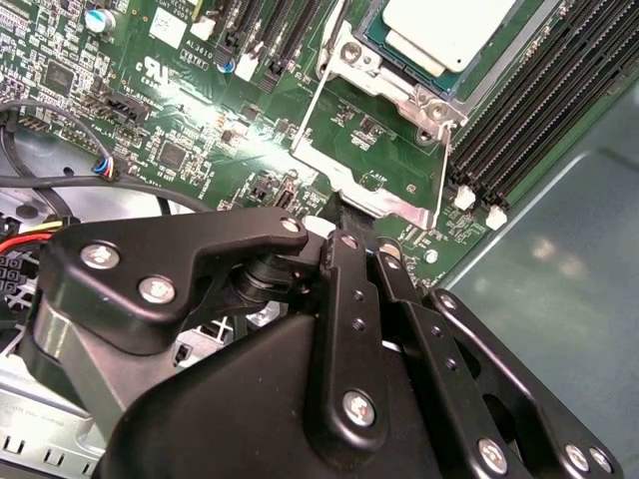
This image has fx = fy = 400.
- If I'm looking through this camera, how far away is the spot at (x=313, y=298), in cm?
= 10.7
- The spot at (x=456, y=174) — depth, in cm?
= 18.9
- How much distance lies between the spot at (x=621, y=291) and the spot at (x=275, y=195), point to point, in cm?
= 18.8
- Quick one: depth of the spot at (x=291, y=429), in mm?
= 62
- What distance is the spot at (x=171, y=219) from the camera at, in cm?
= 9.1
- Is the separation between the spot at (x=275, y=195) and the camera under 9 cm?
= Nope.
